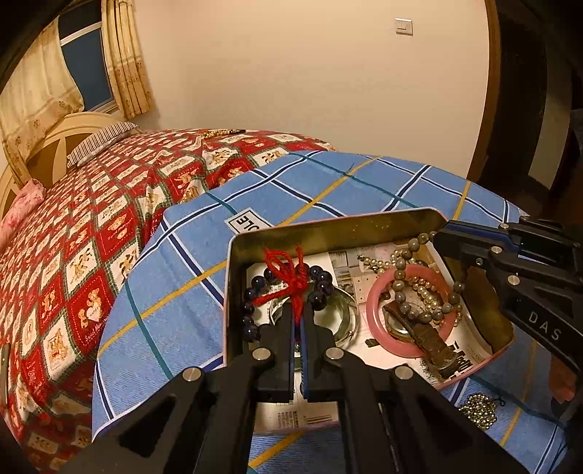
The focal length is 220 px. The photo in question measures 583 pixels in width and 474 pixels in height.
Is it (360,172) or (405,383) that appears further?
(360,172)

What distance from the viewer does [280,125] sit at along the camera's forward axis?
1.400 m

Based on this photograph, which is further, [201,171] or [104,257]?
[201,171]

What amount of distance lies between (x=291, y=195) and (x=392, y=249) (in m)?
0.142

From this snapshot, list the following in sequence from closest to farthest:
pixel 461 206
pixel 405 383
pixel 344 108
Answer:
pixel 405 383 < pixel 461 206 < pixel 344 108

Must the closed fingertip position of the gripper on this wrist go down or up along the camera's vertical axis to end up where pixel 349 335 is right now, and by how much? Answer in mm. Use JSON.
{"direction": "down", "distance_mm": 27}

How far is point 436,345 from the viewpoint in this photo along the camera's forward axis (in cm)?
11.8

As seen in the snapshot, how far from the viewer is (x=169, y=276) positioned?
0.200 metres

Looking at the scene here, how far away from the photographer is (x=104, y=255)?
0.249 meters

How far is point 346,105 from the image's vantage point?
1.048 m

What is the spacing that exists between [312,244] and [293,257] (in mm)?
23

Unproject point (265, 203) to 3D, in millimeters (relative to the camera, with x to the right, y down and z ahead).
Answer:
(-35, -59, 271)

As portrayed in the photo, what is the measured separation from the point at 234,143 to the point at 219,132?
0.230 meters

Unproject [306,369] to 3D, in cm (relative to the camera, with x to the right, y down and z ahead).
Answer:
(0.5, 4.3, 7.4)

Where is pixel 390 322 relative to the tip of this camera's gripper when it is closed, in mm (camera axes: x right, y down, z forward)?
(74, 19, 23)

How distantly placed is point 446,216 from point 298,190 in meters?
0.195

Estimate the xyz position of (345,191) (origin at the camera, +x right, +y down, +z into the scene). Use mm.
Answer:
(67, -77, 276)

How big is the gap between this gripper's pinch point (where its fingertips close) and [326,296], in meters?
0.031

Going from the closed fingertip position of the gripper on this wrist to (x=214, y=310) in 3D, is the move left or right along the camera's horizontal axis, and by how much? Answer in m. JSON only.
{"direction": "left", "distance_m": 0.067}

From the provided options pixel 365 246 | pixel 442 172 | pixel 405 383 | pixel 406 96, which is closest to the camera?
pixel 405 383

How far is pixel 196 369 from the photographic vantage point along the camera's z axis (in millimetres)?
66

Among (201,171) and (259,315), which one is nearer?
(259,315)

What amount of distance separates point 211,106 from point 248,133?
5.183 ft

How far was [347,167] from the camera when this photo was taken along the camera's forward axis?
30.7cm

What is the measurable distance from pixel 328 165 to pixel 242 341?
10.58 inches

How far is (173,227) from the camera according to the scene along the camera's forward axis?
0.234m

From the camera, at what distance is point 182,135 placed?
0.674 metres
